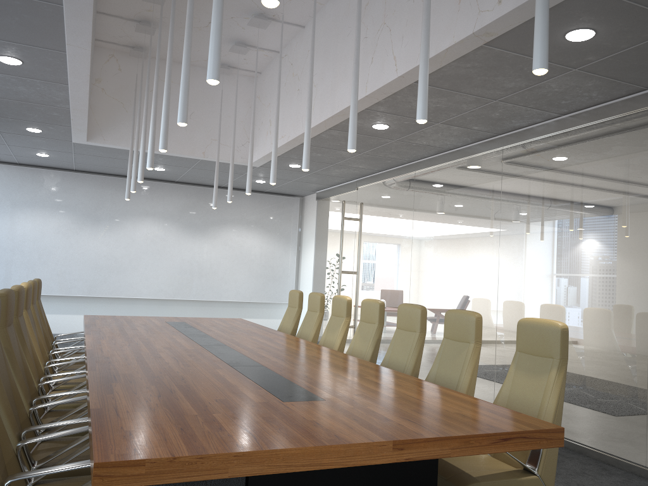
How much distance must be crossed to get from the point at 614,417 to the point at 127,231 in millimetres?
9494

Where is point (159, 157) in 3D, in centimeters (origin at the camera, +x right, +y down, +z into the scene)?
(-281, -146, 961)

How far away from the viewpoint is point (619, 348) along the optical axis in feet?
17.4

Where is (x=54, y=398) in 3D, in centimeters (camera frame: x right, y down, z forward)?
(-224, 129, 466)

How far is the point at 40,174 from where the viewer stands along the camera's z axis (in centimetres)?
1103

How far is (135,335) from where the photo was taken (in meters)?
5.91

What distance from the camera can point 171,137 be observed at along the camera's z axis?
9.12 metres

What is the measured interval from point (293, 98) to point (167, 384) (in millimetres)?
5233

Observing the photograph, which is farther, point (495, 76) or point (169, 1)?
point (169, 1)

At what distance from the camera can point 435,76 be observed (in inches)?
202

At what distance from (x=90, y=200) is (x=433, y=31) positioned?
8.81m

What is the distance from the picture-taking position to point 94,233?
11.4 meters

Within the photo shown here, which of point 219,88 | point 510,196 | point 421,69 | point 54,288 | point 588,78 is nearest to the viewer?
point 421,69

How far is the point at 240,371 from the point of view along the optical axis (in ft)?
13.4

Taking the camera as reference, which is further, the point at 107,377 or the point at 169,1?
the point at 169,1

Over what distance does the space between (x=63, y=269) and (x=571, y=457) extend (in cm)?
959

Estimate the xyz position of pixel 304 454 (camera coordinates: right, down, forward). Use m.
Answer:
(-0.08, 0.89, 2.37)

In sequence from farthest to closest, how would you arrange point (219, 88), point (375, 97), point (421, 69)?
point (219, 88) > point (375, 97) > point (421, 69)

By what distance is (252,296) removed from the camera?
12.6m

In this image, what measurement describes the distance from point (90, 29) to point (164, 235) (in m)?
7.75

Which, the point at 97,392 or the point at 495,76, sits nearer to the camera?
the point at 97,392

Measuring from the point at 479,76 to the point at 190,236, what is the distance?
27.5 feet

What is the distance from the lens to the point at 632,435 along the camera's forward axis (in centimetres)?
511
